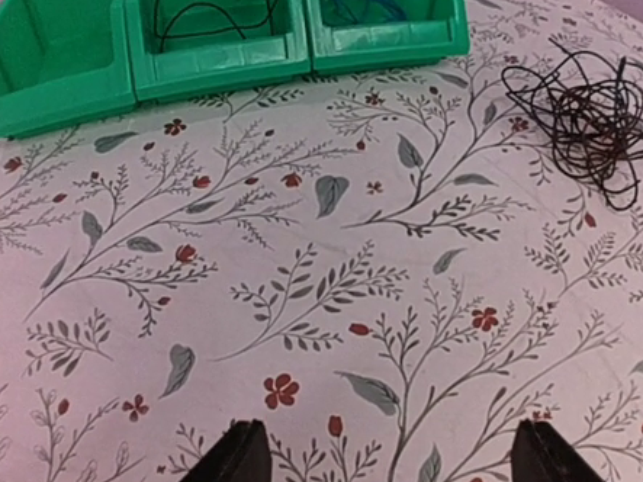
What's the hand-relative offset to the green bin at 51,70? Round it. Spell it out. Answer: left by thirty centimetres, up by three centimetres, forward by thirty centimetres
